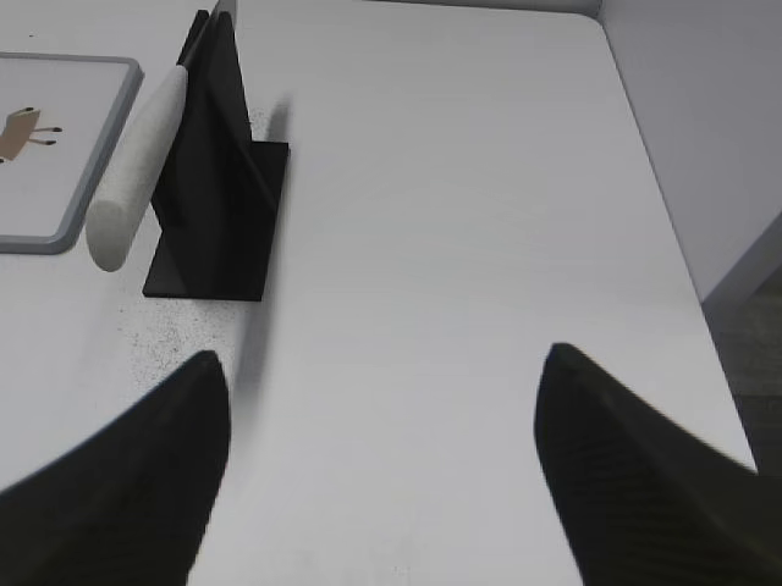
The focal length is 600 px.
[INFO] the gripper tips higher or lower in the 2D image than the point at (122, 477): higher
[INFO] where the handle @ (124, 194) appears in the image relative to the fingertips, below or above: above
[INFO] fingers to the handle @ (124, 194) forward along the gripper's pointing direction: 15.5 centimeters
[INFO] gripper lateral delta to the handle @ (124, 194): left: 11.1 centimeters
